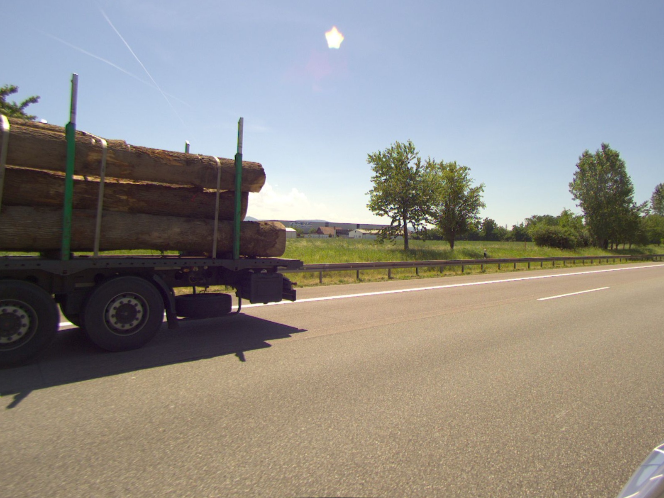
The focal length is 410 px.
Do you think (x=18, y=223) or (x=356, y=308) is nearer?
(x=18, y=223)

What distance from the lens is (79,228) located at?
5467 millimetres

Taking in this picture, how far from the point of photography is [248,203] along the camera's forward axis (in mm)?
7499

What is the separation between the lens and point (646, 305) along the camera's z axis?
33.8ft

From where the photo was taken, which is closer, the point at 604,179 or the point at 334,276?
the point at 334,276

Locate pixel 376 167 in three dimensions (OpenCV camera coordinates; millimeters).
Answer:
(3069, -5391, 28357)

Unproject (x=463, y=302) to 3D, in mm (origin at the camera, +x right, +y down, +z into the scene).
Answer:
(3378, 1319, 10547)

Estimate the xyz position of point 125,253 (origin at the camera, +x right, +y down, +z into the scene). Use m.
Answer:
(-3.43, 0.08, 6.89)

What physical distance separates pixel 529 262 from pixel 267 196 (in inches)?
1108

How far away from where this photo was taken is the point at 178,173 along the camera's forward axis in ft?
20.8

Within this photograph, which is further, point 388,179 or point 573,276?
point 388,179

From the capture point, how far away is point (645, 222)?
59.3 metres

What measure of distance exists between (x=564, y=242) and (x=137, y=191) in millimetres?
45137

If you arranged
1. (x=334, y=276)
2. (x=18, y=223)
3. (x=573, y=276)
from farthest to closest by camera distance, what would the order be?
(x=573, y=276) > (x=334, y=276) > (x=18, y=223)

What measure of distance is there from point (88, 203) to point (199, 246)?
1.65m

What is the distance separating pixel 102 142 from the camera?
18.4 feet

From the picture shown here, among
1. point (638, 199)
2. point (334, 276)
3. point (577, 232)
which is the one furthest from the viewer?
point (638, 199)

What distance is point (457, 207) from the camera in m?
32.3

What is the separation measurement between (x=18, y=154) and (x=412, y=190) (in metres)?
22.4

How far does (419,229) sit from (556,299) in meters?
18.1

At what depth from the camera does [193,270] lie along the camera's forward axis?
724 centimetres

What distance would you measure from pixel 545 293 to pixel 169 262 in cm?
1101

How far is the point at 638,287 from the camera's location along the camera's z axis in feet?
47.2
